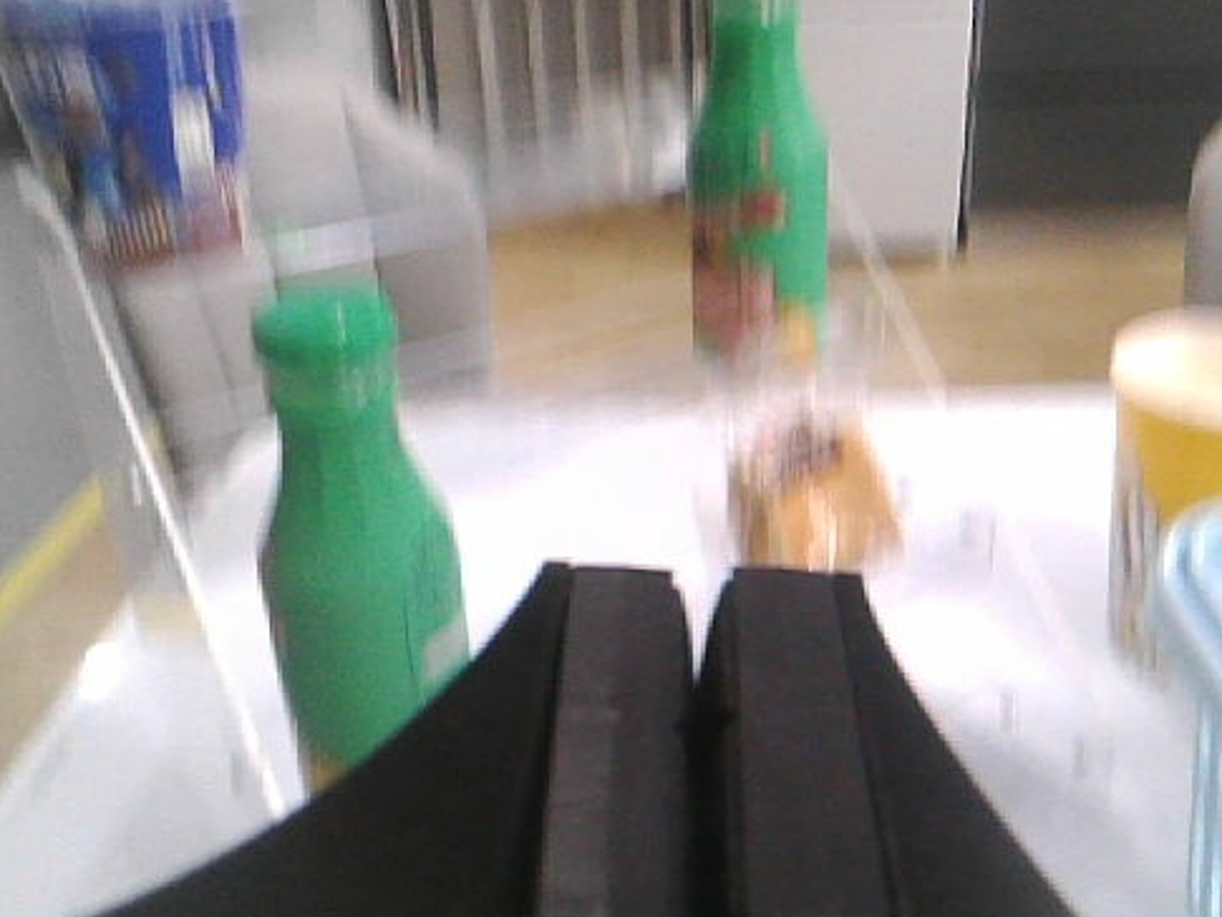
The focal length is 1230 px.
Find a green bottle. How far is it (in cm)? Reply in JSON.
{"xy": [361, 558], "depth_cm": 39.3}
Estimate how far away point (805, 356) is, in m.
0.58
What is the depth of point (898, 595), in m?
0.75
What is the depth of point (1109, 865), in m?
0.55
